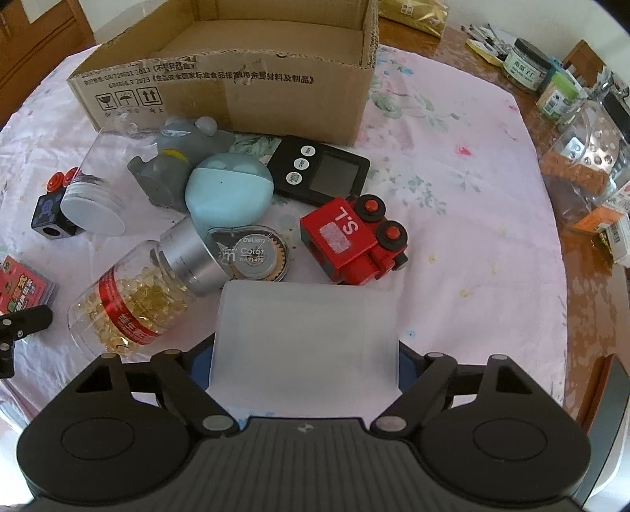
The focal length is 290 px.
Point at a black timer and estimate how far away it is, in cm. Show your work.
Position in the image: (319, 169)
Opposite edges: (269, 160), (362, 189)
Apparent size = √((362 − 269)² + (189 − 160)²) = 97 px
Physical size ≈ 6.9 cm
Distance from the camera = focal length × physical size ÷ apparent size = 290 × 6.9 ÷ 97 = 20.6 cm
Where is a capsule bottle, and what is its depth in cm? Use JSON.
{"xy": [142, 299], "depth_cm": 12.0}
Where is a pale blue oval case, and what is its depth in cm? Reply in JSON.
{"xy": [228, 193], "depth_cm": 16.8}
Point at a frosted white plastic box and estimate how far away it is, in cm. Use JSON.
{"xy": [305, 335], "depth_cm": 11.5}
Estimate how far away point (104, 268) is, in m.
0.17
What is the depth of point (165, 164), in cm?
15.9
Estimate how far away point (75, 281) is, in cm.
16.6
